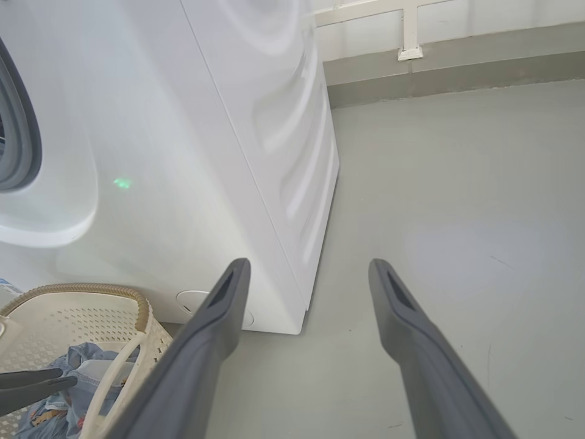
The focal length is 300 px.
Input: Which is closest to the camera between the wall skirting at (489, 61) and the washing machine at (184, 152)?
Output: The washing machine.
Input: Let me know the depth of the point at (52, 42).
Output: Roughly 174 millimeters.
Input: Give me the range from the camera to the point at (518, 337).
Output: Roughly 335 millimeters.
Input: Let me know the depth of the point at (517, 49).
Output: Roughly 745 millimeters.
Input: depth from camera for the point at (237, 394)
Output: Roughly 376 millimeters.
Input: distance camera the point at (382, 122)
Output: Roughly 777 millimeters.
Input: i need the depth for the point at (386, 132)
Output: Roughly 740 millimeters.
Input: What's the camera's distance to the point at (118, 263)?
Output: Roughly 351 millimeters.
